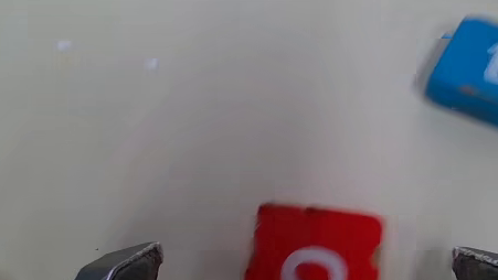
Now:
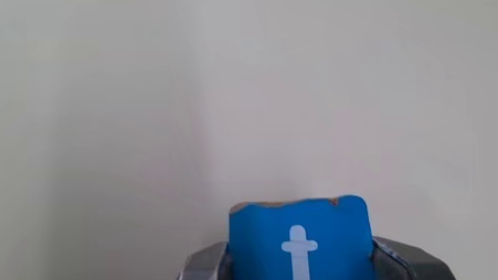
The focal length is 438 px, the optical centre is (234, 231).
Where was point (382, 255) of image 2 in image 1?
on the gripper
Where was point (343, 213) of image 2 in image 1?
moved
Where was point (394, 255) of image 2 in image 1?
on the gripper
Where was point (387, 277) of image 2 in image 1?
on the gripper
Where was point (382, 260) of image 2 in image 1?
on the gripper
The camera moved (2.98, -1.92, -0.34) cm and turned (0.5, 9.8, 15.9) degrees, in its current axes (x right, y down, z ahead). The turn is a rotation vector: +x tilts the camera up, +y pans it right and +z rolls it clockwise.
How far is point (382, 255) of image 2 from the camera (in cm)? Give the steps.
Match in image 1: it moves with the camera, so can't triangulate
Depth: about 8.8 cm
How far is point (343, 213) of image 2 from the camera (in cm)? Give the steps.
Match in image 1: it moved, so can't triangulate
Depth: about 10.0 cm
